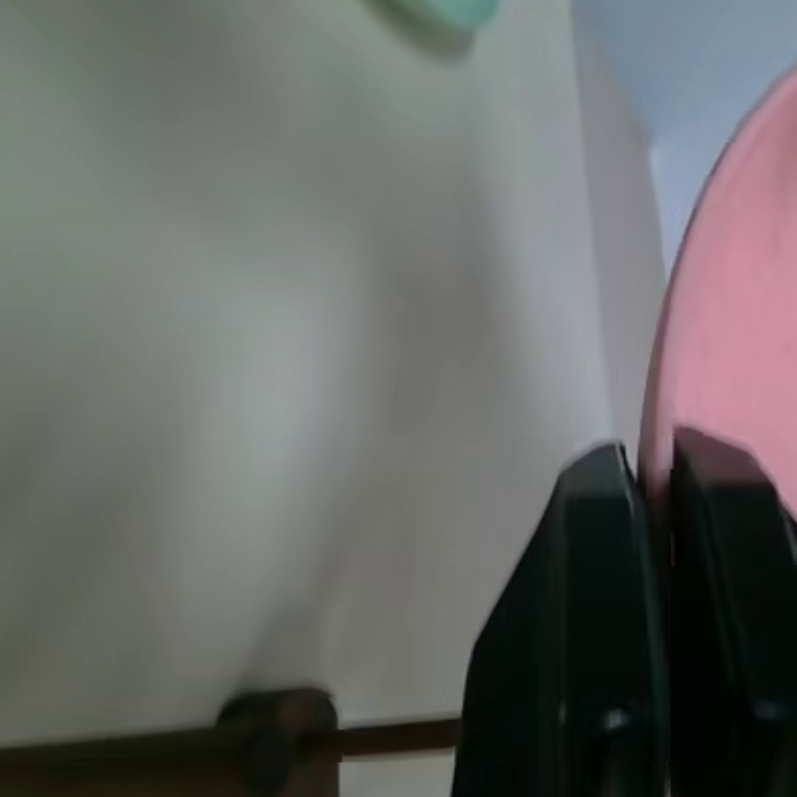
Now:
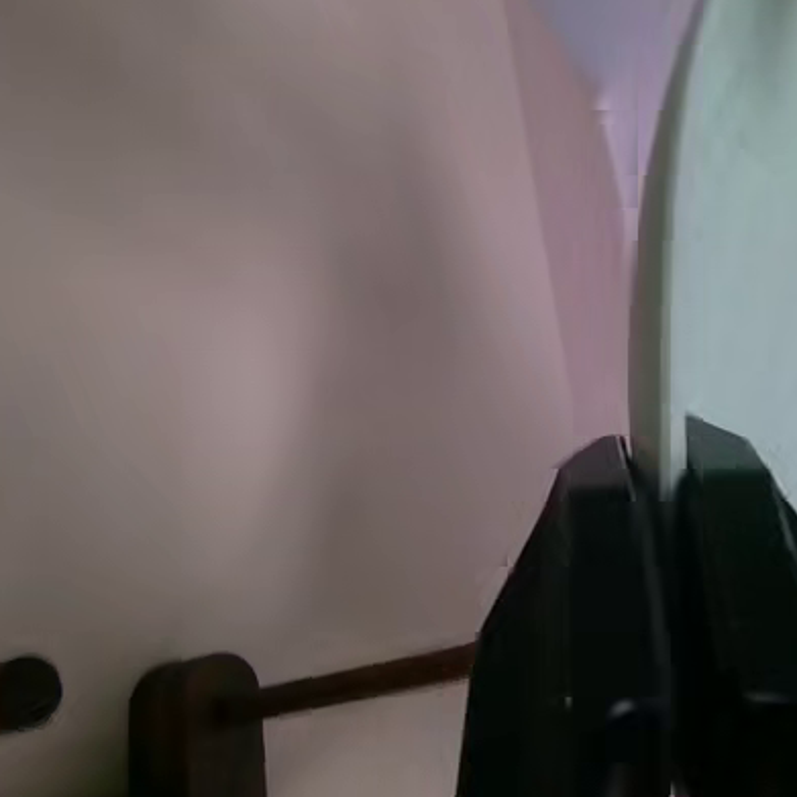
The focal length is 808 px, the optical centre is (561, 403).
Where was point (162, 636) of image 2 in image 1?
[247, 665]
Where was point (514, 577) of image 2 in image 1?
on the gripper
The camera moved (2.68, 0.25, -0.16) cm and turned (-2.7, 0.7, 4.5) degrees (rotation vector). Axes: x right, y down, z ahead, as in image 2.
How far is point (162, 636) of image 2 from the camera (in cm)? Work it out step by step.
Match in image 1: (247, 665)
Lens distortion: small
Corrected for the turn = (247, 665) rotated by (2.7, -0.7, -4.5) degrees = (260, 648)
Disparity in x = 260 - 162 = 98 px
Pixels from centre = 260 - 561 = -301 px
Depth = (focal length * move right - pixels from centre * move ahead) / disparity = (808 * 2.68 - (-301) * (-0.16)) / 98 = (2165.44 - 48.16) / 98 = 2117.28 / 98 = 21.6 cm
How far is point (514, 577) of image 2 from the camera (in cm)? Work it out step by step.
Match in image 1: it moves with the camera, so can't triangulate
Depth by eye: about 7.0 cm
